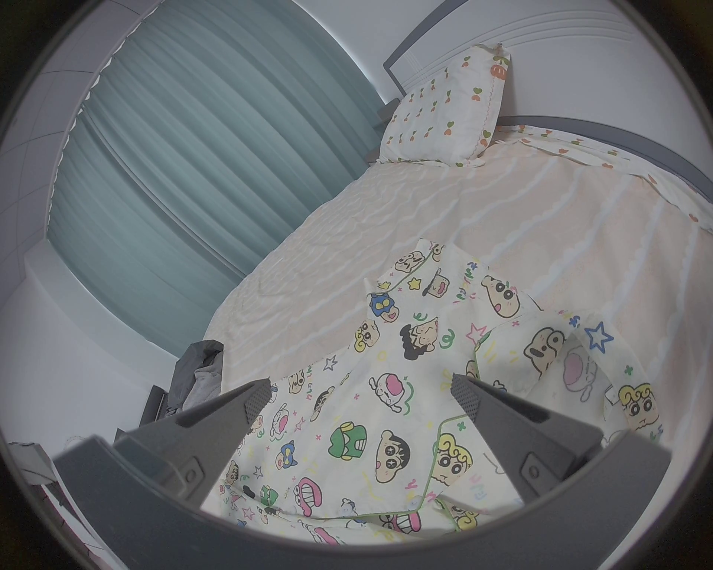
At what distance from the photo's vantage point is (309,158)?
3.815ft

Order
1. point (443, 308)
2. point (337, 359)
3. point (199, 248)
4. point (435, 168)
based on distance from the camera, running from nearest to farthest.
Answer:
point (443, 308) → point (337, 359) → point (435, 168) → point (199, 248)

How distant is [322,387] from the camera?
260 mm

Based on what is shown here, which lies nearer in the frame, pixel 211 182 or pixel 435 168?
pixel 435 168

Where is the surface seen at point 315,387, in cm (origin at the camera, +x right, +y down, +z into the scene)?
(-6.2, 15.4, 26.8)

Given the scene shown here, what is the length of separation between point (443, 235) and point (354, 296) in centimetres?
19.1

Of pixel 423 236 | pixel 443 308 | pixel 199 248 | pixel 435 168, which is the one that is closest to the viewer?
pixel 443 308

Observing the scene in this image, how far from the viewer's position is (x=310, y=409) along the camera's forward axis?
9.83 inches

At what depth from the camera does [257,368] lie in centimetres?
41.5

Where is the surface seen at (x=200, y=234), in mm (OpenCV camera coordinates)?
(-1201, -395, 1205)

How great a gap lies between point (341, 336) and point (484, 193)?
372 mm

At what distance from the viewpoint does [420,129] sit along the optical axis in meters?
0.52

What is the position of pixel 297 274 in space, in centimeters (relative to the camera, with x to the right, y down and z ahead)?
(-19.5, -3.7, 61.9)

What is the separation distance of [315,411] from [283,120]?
1518 mm

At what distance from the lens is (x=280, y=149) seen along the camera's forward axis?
1.08 meters

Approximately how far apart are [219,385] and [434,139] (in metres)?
0.95

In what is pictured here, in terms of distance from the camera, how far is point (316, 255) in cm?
61.1

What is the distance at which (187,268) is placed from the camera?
128.8 cm

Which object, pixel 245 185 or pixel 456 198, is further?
pixel 245 185

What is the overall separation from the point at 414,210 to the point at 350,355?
0.34 metres

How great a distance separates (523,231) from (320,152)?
4.462ft

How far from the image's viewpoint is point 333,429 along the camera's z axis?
202 millimetres

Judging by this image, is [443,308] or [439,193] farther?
[439,193]
